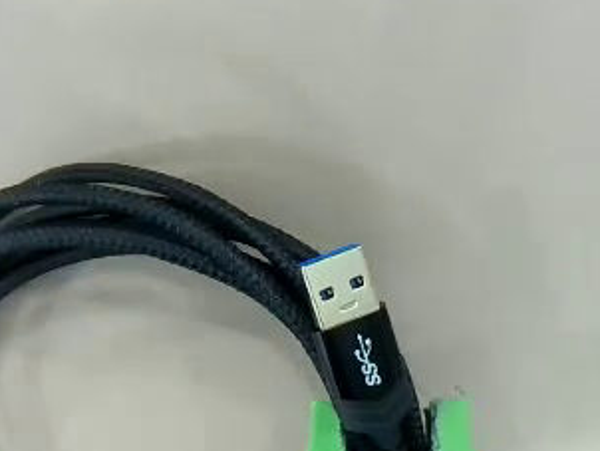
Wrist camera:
[request] How far away does the spot at [134, 300] sit from the point where this was shot? Answer in mm.
[reply] About 162 millimetres
[request] Is the spot at [54, 348] more in the foreground than the spot at [376, 426]?
[reply] No
[request] Range to the spot at [557, 384]? Answer in mm.
[reply] About 158 millimetres
[request] Please compute the straight-line distance between the spot at [54, 348] and the spot at [314, 221]. Answer in mm.
[reply] About 71 millimetres
